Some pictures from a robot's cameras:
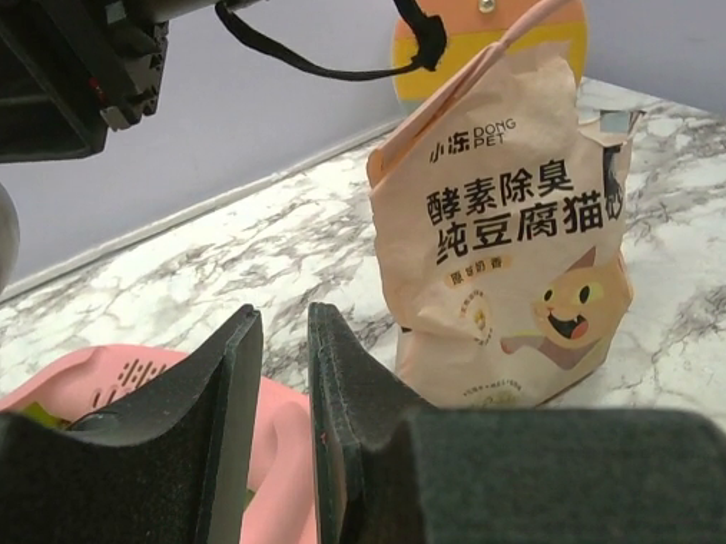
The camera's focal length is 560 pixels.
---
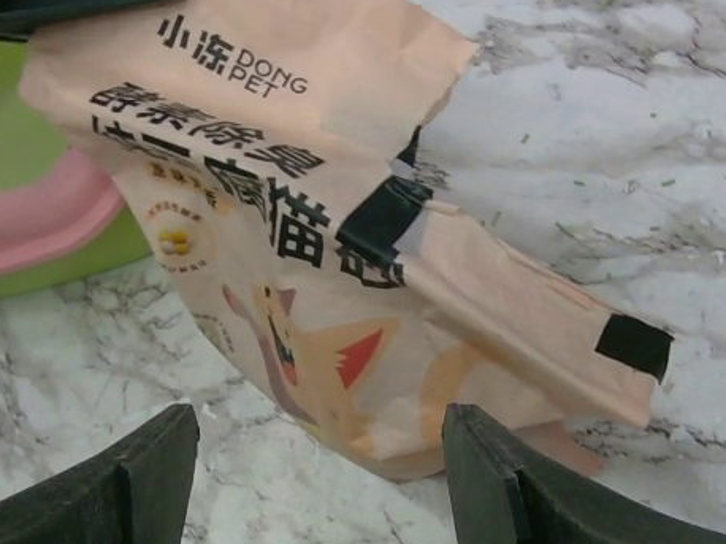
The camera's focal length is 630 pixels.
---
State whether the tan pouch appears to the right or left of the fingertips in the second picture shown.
left
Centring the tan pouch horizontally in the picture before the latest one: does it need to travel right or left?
left
